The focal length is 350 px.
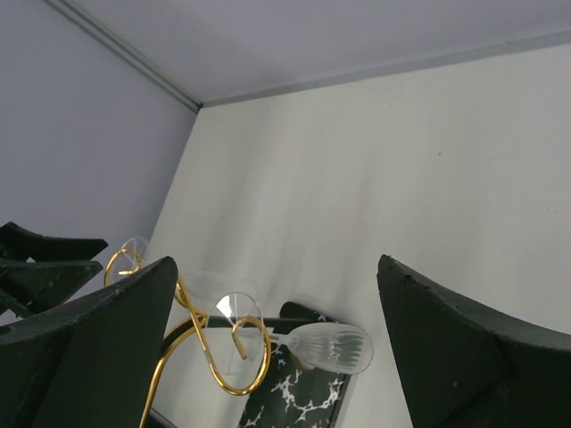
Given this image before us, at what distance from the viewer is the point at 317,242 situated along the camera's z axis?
1.933ft

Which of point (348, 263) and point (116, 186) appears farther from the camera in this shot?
point (116, 186)

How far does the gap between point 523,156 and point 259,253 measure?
1.440 feet

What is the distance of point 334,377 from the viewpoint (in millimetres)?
477

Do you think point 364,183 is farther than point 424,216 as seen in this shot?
Yes

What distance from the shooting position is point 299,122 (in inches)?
28.26

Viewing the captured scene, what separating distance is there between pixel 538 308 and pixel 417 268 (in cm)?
14.0

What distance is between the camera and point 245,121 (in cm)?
82.5

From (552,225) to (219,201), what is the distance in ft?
1.952

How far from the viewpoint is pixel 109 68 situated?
0.824 meters

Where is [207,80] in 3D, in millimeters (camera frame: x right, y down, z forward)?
(-198, -347, 886)

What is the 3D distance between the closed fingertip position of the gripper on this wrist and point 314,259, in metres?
0.437

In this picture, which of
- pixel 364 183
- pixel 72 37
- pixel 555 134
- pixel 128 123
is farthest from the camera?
pixel 128 123

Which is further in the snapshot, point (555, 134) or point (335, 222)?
point (335, 222)

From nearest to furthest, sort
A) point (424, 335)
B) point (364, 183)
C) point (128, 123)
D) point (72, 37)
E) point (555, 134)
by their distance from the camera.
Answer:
point (424, 335), point (555, 134), point (364, 183), point (72, 37), point (128, 123)

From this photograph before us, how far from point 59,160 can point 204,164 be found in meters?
0.315

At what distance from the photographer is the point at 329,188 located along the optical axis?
0.615m

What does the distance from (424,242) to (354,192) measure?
146 mm

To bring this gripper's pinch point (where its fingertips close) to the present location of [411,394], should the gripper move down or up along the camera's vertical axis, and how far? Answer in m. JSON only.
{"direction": "down", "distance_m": 0.037}

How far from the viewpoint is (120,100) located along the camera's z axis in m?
0.852

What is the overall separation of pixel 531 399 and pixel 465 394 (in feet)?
0.070

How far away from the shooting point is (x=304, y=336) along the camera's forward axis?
0.355m

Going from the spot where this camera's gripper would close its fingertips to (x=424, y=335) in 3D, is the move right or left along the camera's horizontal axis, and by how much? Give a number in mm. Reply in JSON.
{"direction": "right", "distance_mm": 44}

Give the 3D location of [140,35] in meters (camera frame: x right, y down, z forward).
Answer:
(-0.327, -0.411, 0.782)

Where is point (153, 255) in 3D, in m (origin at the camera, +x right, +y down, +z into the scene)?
(-0.320, 0.094, 0.848)

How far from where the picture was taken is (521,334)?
0.072 m

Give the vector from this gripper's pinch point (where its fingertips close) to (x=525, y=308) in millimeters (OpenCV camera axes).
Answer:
(278, 84, 246)
